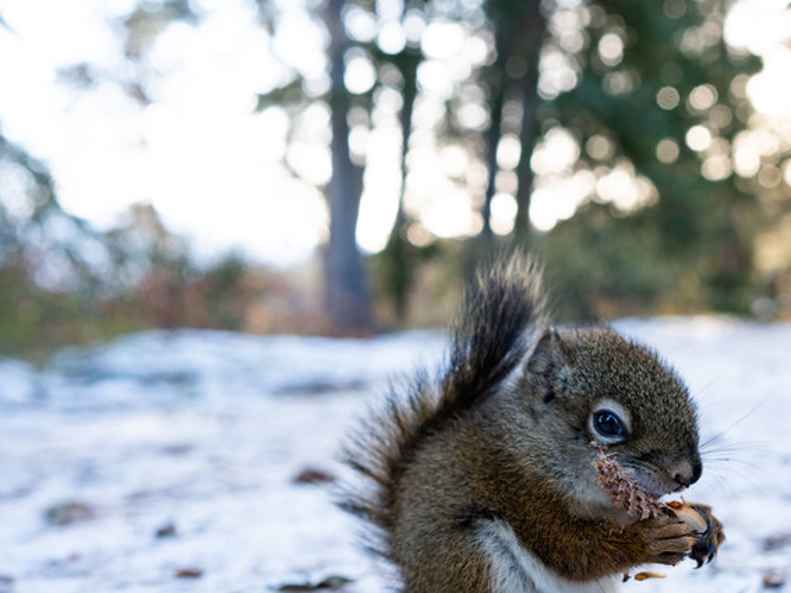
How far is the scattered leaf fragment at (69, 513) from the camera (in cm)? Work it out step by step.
Edge pixels: (45, 518), (92, 506)
Real size: about 2.1 cm
Size in pixels = sqrt((92 - 45)^2 + (518 - 506)^2) = 49 px
Focal length: about 1270 px
Distance = focal length * real size / size in pixels = 1270 * 2.1 / 49 = 54.4 cm
